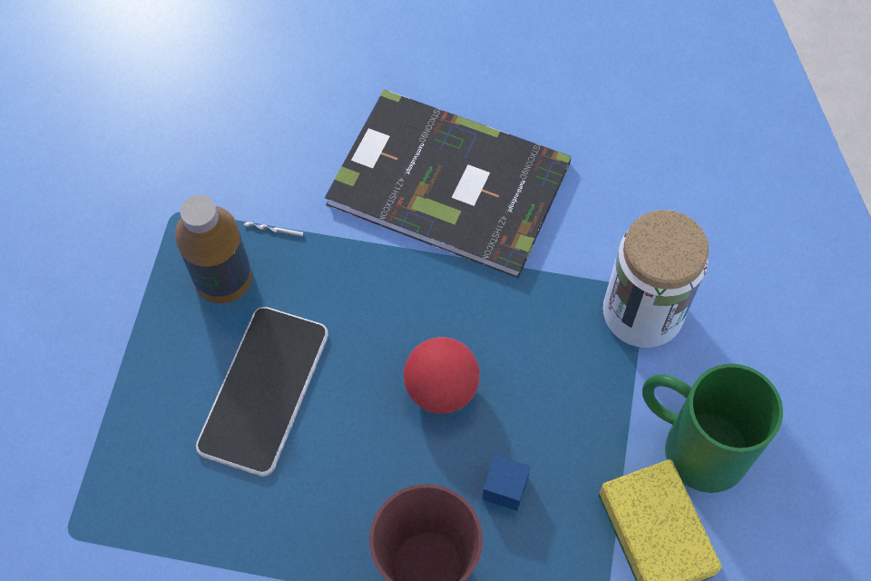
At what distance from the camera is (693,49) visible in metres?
1.225

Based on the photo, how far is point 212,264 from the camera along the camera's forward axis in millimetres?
1031

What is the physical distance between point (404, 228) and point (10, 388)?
15.24 inches

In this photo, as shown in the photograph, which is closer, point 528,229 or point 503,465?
point 503,465

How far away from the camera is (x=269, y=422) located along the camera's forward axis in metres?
1.040

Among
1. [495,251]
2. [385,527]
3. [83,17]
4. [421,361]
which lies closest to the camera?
[385,527]

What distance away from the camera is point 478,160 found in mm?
1150

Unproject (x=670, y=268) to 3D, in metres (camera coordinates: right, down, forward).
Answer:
(0.192, -0.018, 0.964)

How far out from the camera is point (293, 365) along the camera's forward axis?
1064mm

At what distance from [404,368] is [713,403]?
0.886ft

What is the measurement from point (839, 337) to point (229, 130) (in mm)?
620

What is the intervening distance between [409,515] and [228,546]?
163 mm

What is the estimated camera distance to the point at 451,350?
3.309ft

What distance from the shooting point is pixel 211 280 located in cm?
105.6

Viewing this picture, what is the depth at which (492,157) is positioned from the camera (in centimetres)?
115.2

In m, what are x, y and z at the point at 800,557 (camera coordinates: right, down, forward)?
(0.307, 0.225, 0.994)

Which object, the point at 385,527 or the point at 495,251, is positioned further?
the point at 495,251

